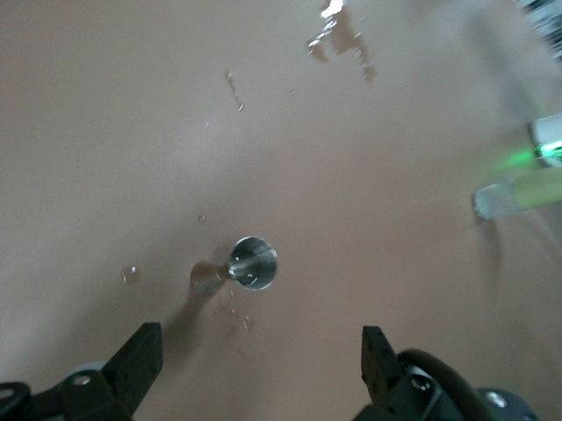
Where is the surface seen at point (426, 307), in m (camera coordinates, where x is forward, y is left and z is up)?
(0.590, -0.248, -0.162)

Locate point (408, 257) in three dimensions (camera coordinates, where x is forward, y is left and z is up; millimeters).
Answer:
(598, -220, -76)

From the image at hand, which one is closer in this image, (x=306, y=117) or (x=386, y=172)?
(x=306, y=117)

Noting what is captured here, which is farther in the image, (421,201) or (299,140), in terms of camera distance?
(421,201)

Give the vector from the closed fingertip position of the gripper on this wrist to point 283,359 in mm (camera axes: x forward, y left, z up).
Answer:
(258, -10, -118)

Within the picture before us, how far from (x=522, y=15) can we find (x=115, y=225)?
170.7 centimetres

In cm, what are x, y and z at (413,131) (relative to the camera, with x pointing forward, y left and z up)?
(71.1, -27.1, 17.5)

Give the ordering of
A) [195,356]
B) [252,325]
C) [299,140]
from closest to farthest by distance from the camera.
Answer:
[195,356] < [252,325] < [299,140]

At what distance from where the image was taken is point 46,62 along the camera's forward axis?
364 mm

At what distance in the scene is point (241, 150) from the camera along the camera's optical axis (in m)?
0.469

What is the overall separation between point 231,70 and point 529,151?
0.976m

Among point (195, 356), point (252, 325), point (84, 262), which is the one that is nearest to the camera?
point (84, 262)

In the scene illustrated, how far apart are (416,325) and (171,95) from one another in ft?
1.689

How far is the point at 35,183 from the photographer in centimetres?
33.1

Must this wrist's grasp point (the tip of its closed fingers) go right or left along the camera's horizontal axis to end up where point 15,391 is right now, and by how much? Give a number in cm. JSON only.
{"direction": "left", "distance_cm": 6.7}

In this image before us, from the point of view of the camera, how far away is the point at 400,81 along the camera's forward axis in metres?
0.737

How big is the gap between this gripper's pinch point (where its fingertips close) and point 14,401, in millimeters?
96

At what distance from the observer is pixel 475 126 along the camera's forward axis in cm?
87.3

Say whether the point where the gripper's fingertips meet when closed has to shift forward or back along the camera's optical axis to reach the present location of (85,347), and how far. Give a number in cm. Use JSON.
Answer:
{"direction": "forward", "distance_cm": 15.4}

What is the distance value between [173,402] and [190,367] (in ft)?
0.116

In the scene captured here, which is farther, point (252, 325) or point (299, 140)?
point (299, 140)

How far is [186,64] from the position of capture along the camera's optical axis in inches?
18.01

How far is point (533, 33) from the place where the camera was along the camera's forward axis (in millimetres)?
1365

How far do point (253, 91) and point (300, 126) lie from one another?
9.1 centimetres

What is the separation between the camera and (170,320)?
36.4 centimetres

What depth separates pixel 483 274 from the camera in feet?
2.341

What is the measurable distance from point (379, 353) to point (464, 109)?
35.97 inches
